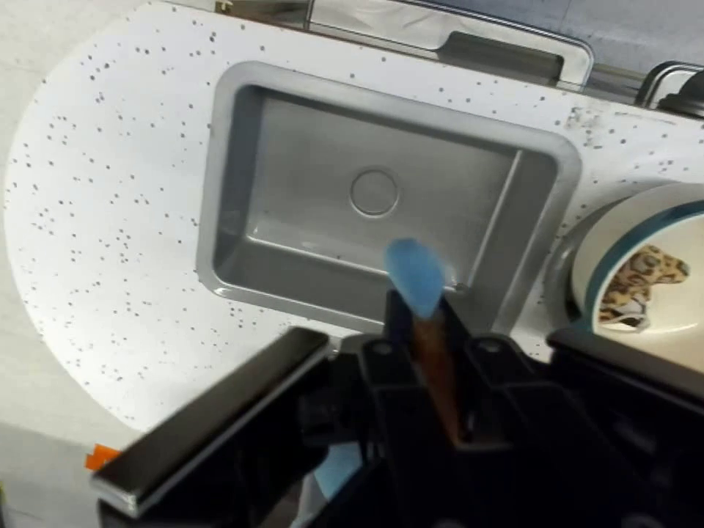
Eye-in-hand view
Q1. Check whether the distance from the camera to the sink at (306,160) is below 0.26 m.
A1. No.

Q2. Check if the leopard-spotted toy at (637,284) is closer to camera than the spot at (28,369).
A2. Yes.

Q3. What is the Euclidean distance between the leopard-spotted toy at (637,284) and the sink at (306,160)?
A3. 0.256 m.

